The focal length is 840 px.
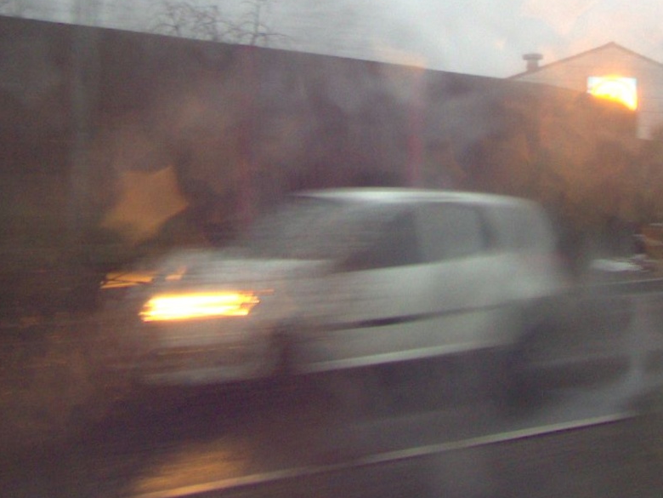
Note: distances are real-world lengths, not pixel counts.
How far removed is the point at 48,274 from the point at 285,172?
0.68 meters

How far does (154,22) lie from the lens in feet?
6.79

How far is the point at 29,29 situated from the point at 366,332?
4420 millimetres

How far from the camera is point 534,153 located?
1296 cm

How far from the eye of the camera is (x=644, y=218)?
1854 cm

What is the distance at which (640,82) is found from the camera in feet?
135

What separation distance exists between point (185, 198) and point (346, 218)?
467 mm

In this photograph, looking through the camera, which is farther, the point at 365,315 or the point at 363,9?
the point at 365,315

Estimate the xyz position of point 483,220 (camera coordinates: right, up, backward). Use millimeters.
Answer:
(1241, 230, -6899)

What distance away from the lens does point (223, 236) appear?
2.67m

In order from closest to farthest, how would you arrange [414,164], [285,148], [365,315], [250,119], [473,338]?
[285,148] → [250,119] → [365,315] → [473,338] → [414,164]

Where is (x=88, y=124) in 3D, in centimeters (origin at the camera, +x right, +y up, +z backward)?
(-64, 31, -217)

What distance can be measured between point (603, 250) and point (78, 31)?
1401cm

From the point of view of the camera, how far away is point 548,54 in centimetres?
4096

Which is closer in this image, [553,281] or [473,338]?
[473,338]

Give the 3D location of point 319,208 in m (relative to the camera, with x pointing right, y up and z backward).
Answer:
(-0.03, 0.11, -2.28)

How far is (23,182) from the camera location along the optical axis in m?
2.14

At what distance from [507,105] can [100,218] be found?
12.9 meters

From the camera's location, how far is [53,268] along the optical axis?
2221mm

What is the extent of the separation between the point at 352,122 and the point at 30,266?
954 mm

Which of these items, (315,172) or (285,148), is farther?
(285,148)

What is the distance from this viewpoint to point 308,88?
2586 mm

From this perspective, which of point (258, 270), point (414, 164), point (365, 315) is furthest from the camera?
point (414, 164)
